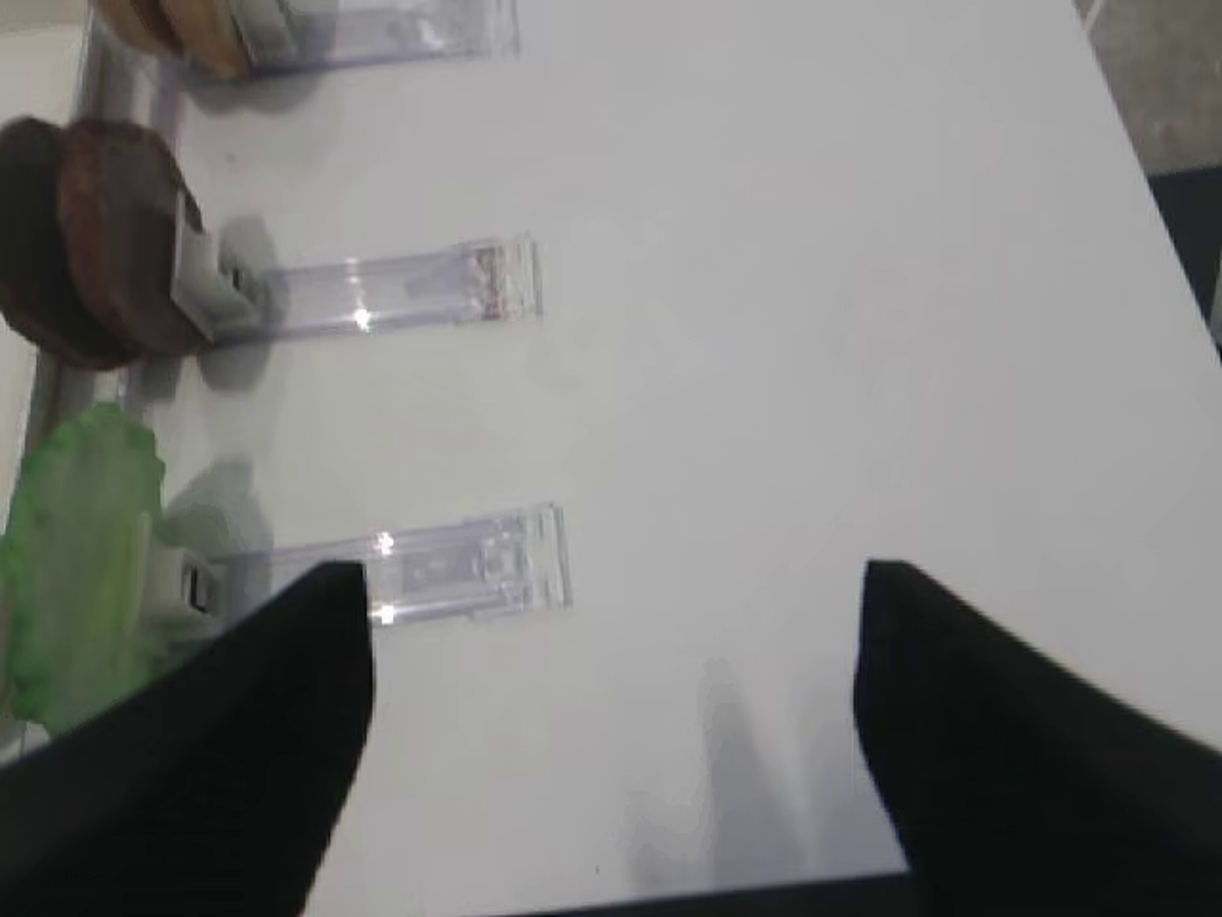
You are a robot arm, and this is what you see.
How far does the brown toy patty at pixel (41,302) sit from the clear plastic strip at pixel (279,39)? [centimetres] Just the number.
18
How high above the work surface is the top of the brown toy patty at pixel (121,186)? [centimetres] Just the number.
10
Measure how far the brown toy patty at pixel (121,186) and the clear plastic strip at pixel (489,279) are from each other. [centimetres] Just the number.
14
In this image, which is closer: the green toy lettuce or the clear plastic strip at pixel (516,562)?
green toy lettuce
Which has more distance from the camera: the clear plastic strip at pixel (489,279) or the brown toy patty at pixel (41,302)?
clear plastic strip
